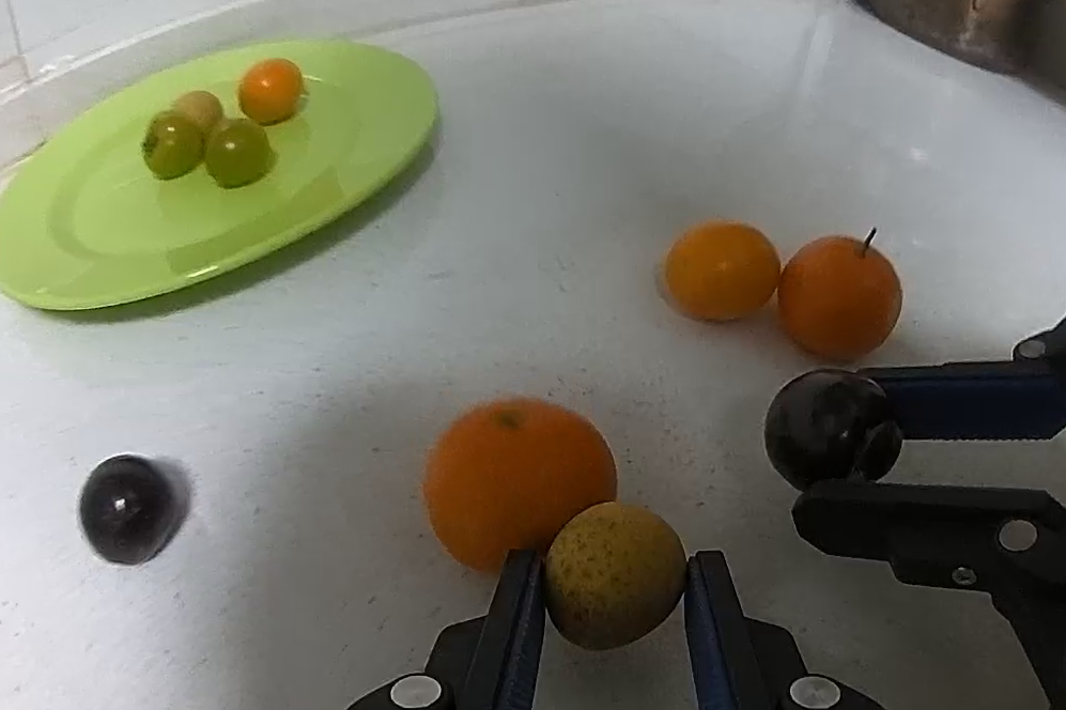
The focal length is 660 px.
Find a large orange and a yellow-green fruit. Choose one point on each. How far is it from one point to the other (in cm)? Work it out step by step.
Large orange: pixel (518, 482), depth ≈ 12.7 cm
Yellow-green fruit: pixel (614, 589), depth ≈ 11.2 cm
Gap in the image plane ≈ 2.5 cm
Depth gap = 12.7 − 11.2 = 1.5 cm
Straight-line distance = √(gap in the image plane² + depth gap²) = √(2.5² + 1.5²) = 2.9 cm
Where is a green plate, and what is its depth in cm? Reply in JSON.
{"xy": [120, 256], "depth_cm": 19.2}
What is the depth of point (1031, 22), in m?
0.472
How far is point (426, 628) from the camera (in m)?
0.137
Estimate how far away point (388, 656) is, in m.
0.131
